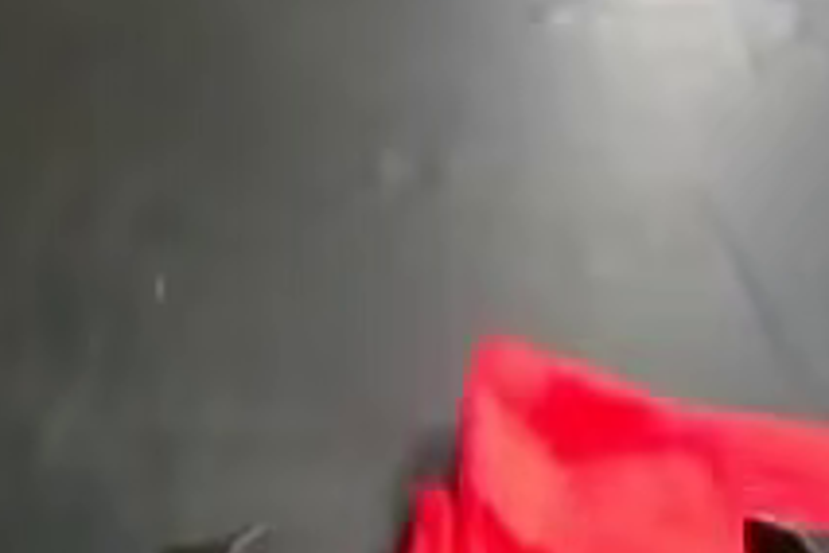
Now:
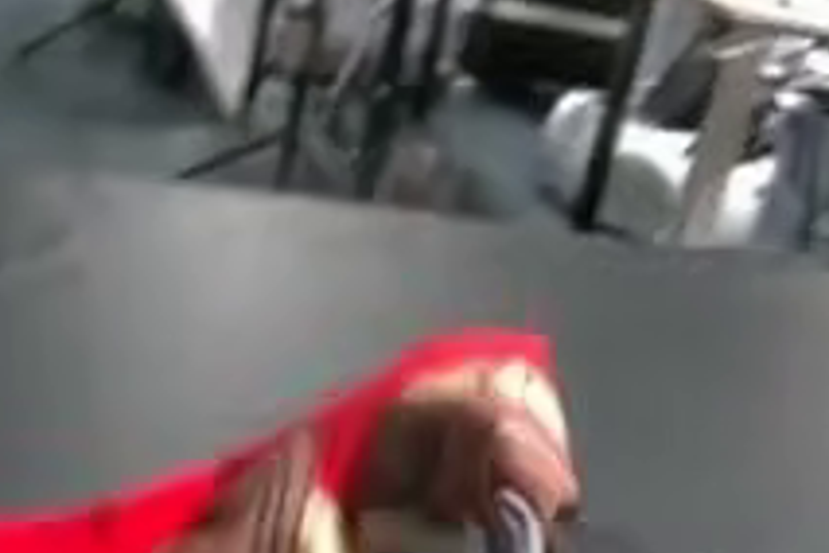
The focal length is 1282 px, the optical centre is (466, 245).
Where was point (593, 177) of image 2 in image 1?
out of view
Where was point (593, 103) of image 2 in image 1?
out of view
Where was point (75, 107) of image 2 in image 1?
out of view
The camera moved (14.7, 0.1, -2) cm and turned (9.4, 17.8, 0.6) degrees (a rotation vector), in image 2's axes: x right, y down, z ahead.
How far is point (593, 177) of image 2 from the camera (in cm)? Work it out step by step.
Same point in image 1: out of view, so can't triangulate
Estimated depth: about 264.2 cm
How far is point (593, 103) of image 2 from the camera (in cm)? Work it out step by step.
Same point in image 1: out of view, so can't triangulate
Estimated depth: about 329.6 cm
